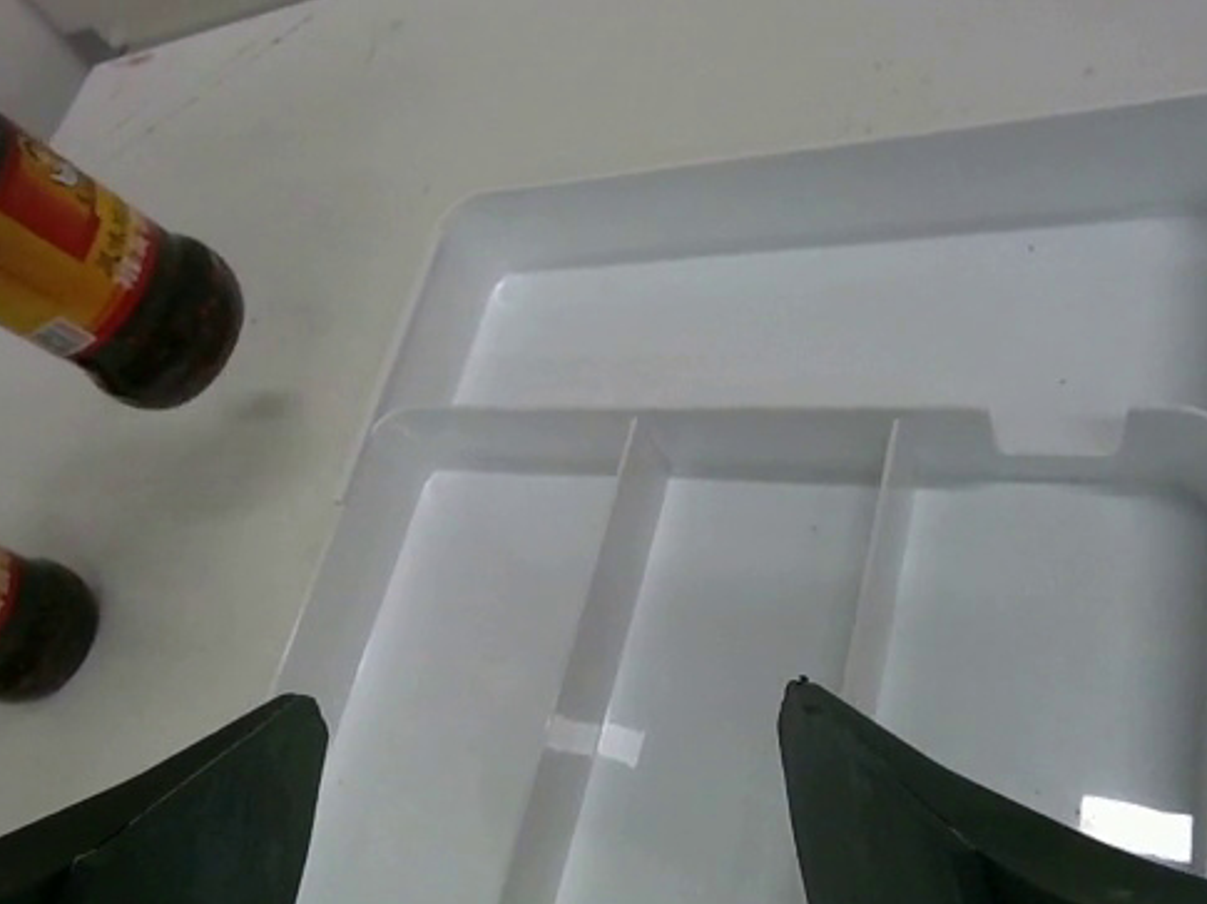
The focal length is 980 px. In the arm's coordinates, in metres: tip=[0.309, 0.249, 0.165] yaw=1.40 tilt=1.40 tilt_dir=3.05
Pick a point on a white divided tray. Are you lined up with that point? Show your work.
White divided tray: at (827, 190)
Spot straight below the gripper: (795, 888)
Offset right in the image ~ 0.045 m
Offset up in the image ~ 0.215 m
Image right, in the arm's axes = (cos(yaw), sin(yaw)) = (cos(1.40), sin(1.40)) = (0.170, 0.985)
Image up, in the arm's axes = (-sin(yaw), cos(yaw)) = (-0.985, 0.170)
Move = offset right * image right + offset up * image up = 0.045 * (0.170, 0.985) + 0.215 * (-0.985, 0.170) = (-0.204, 0.081) m
New position = tip + move = (0.309, 0.249) + (-0.204, 0.081) = (0.105, 0.330) m
Length of the move = sqrt((-0.204)**2 + 0.081**2) = 0.219 m
Lined up (within 0.02 m)? 0.219 >= 0.02, so no
